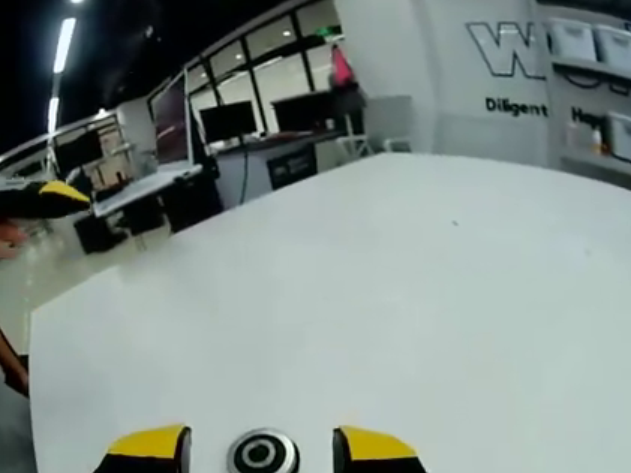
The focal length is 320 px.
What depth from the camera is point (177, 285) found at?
0.40 meters

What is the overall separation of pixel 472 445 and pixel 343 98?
2481 millimetres

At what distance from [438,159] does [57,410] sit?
1.07 metres

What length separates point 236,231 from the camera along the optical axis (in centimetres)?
57.1

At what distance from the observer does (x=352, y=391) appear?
0.686ft

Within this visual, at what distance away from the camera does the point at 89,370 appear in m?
0.25

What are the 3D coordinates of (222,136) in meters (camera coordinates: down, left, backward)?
(-0.889, 0.779, -2.597)

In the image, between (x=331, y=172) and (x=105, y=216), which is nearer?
(x=105, y=216)

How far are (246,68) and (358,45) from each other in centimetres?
229.1

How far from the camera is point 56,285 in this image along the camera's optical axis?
225.4 centimetres

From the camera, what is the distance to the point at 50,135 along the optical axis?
362.1cm

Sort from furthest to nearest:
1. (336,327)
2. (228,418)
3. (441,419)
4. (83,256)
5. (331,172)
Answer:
(83,256), (331,172), (336,327), (228,418), (441,419)

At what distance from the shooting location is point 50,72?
2.44m

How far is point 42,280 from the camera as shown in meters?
2.44

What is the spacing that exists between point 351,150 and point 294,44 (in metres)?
1.87

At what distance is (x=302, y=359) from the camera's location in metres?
0.25

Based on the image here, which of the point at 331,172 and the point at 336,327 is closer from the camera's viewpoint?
the point at 336,327

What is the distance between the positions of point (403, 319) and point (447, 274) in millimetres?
98

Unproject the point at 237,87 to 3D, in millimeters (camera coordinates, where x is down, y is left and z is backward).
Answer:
(-2178, 1028, -4118)

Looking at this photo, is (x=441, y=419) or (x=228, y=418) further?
(x=228, y=418)

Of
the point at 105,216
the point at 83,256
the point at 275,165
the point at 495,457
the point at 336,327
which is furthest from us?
the point at 83,256

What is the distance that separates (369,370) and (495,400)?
10.2cm

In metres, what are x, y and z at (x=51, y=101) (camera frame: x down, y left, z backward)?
(-2.097, 3.528, -3.003)
